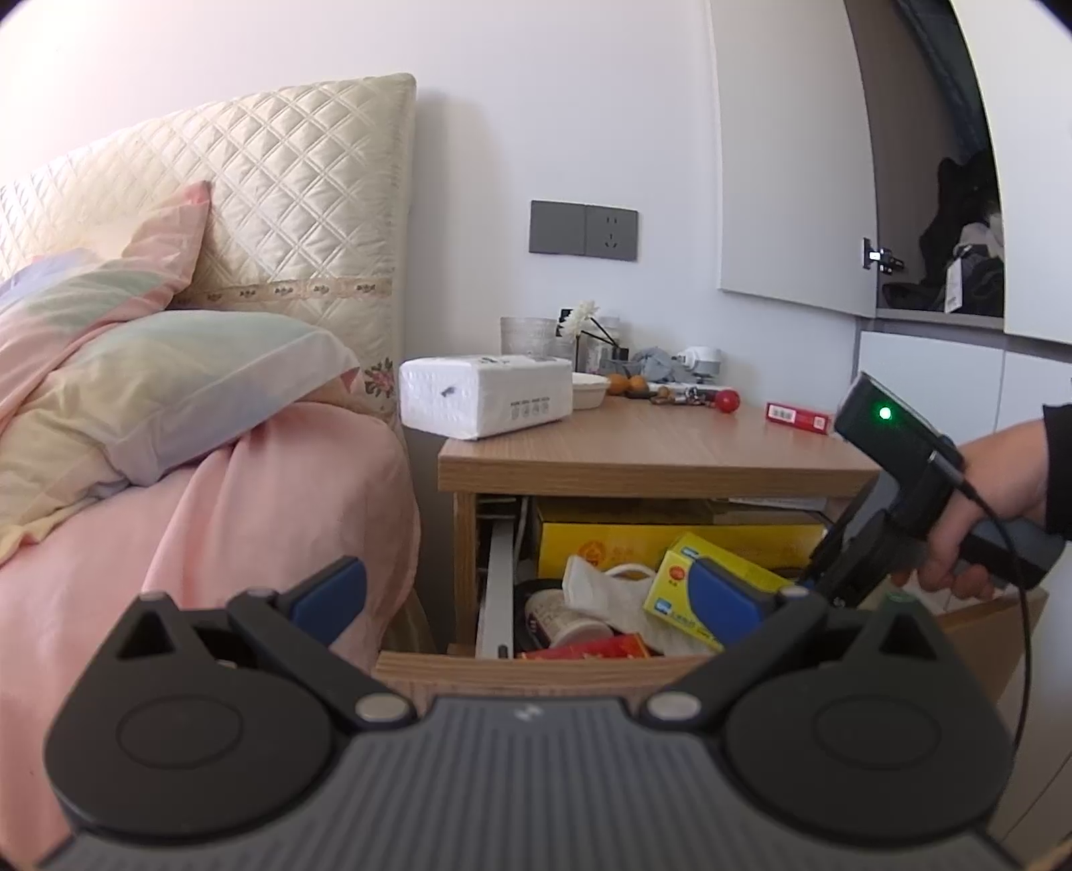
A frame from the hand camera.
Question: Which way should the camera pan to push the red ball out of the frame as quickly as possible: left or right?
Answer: Left

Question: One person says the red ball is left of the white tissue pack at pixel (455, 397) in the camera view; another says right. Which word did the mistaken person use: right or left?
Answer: Left

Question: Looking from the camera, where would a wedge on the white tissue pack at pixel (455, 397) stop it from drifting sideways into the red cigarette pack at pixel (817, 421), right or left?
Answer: Right

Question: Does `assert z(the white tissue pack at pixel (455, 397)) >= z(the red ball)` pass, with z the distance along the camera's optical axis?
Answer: No

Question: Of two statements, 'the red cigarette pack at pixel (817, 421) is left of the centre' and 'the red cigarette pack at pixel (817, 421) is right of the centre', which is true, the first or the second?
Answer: The second

